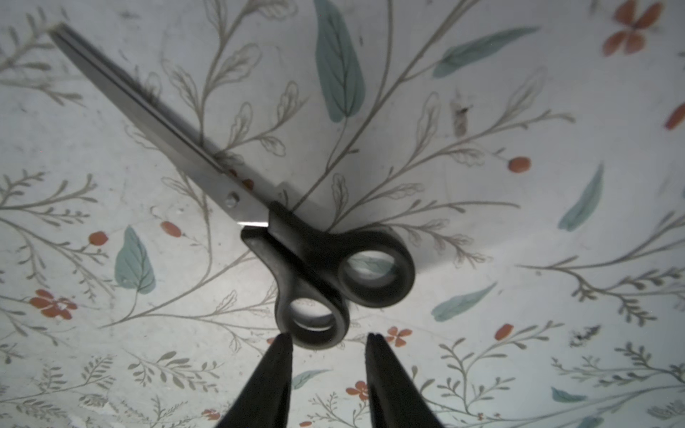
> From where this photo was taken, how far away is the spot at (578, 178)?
Roughly 3.4 in from the viewpoint.
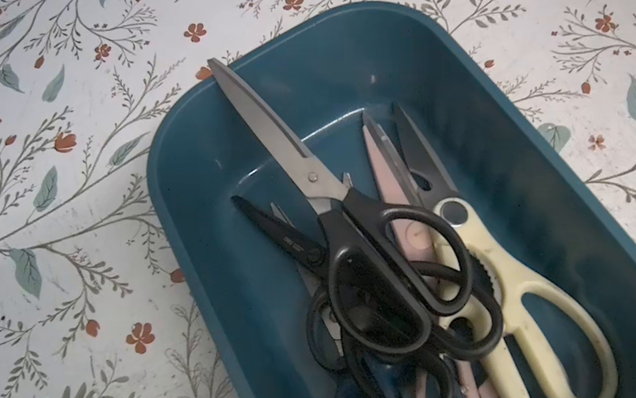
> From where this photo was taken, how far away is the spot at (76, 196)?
Roughly 12.8 in from the viewpoint.
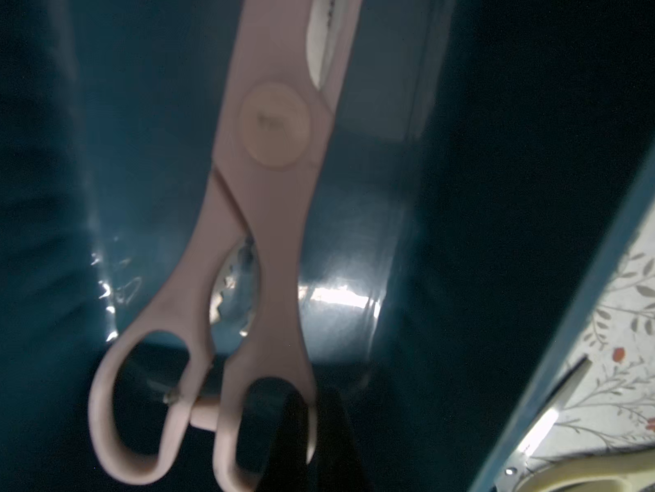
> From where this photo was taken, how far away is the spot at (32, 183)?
Roughly 3.7 in from the viewpoint.
